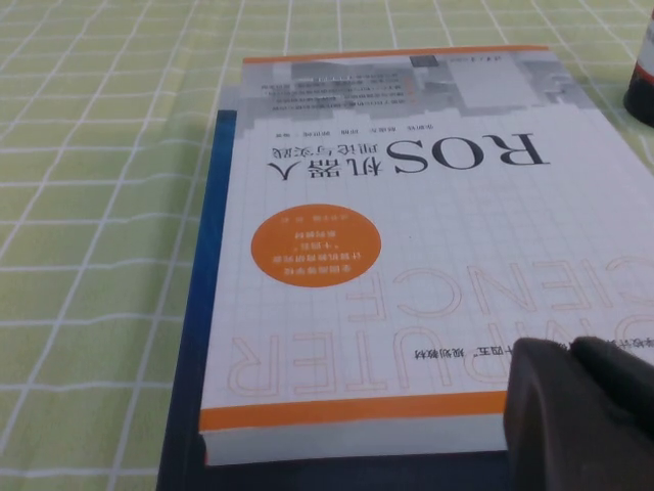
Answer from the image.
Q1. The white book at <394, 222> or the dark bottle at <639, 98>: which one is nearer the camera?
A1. the white book

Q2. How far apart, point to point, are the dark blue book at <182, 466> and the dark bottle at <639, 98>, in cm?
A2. 39.4 cm

